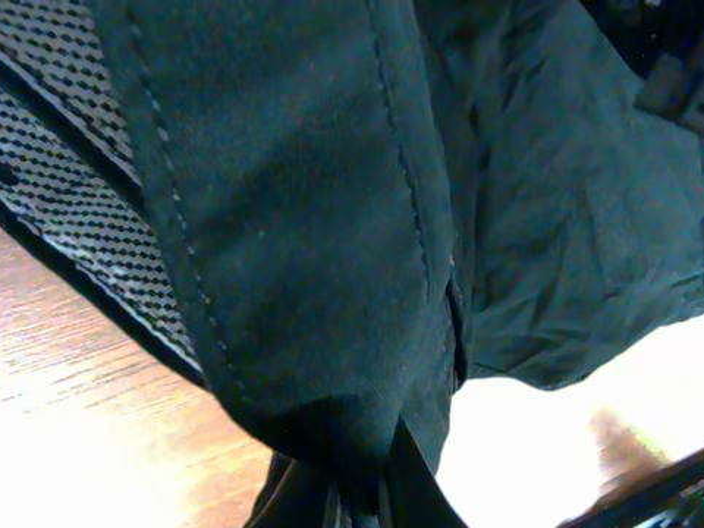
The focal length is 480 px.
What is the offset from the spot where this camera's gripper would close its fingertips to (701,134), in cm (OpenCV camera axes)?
(10.5, -7.4, 4.6)

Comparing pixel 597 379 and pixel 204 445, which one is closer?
pixel 204 445

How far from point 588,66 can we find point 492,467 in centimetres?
30.9

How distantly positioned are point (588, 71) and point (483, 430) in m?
0.27

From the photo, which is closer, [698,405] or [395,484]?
[395,484]

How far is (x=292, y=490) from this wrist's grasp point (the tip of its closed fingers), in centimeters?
3.3

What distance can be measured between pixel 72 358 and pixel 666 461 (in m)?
0.56

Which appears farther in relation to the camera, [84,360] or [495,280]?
[495,280]

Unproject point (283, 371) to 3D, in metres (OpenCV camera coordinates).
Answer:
(-0.011, 0.018, 0.078)

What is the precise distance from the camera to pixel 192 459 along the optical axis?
289 millimetres

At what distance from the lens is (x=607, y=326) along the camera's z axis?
301 millimetres

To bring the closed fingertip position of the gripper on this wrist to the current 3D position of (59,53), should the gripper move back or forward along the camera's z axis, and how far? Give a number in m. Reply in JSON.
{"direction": "forward", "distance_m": 0.083}

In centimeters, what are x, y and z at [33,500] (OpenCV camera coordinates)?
(-17.6, 13.0, 26.4)

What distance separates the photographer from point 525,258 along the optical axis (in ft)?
0.92

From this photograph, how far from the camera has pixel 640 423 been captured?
443 mm

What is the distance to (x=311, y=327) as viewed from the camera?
0.262 feet

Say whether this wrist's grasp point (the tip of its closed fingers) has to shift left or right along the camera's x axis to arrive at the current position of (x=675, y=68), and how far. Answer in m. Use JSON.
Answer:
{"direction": "right", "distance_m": 0.098}

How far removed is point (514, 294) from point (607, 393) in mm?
202

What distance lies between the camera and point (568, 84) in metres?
0.28

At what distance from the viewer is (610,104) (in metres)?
0.29

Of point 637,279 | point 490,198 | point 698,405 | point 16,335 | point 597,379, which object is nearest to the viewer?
point 16,335

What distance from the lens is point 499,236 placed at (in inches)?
10.95

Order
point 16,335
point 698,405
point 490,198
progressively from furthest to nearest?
point 698,405 > point 490,198 > point 16,335

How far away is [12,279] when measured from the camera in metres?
0.22

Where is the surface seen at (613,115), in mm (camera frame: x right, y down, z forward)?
(163, -92, 290)

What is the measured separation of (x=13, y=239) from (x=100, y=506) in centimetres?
16.6

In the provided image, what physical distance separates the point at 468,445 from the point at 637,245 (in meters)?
0.19
